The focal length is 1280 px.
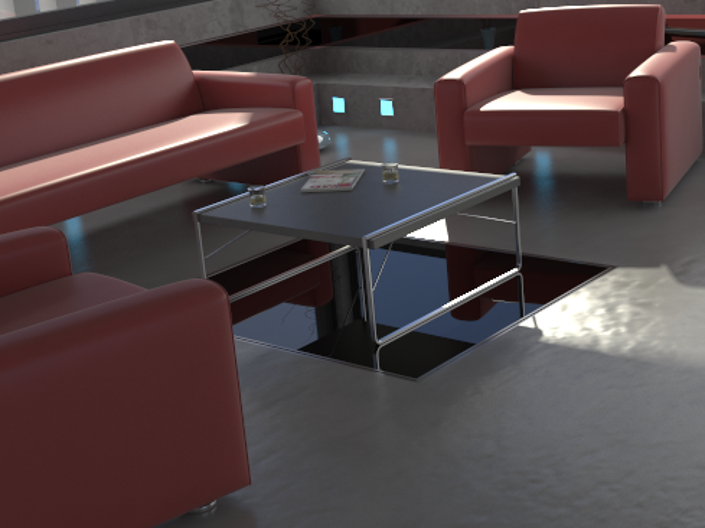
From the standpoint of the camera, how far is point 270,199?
17.9ft

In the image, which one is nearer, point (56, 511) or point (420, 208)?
point (56, 511)

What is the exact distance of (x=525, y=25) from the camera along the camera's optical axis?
7160mm

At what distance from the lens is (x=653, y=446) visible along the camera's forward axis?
3.91 meters

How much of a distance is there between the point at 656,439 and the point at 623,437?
0.10 metres

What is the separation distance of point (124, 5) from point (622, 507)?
18.3ft

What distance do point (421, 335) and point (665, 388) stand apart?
1.03 meters

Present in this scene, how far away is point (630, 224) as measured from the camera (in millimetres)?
6115

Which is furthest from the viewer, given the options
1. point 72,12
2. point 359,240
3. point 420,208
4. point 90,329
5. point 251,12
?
point 251,12

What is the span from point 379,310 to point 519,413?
3.87ft

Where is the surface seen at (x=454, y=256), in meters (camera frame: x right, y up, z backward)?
(0.47, 0.04, -5.89)

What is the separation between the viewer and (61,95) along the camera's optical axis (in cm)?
673

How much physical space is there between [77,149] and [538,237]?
7.81ft

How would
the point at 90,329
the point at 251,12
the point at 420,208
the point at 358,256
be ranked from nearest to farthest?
1. the point at 90,329
2. the point at 420,208
3. the point at 358,256
4. the point at 251,12

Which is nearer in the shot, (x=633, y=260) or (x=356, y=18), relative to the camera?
(x=633, y=260)

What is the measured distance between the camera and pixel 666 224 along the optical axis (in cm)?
606

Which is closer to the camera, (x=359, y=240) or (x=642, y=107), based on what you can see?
(x=359, y=240)

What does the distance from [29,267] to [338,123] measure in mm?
4958

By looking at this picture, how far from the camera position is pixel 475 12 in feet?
27.8

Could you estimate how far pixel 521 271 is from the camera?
5.59 m

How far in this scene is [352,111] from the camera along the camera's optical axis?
8.91 m

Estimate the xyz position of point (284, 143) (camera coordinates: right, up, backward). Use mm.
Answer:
(-365, 649, -6858)

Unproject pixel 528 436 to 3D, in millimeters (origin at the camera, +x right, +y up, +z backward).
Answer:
(548, -536, -4041)
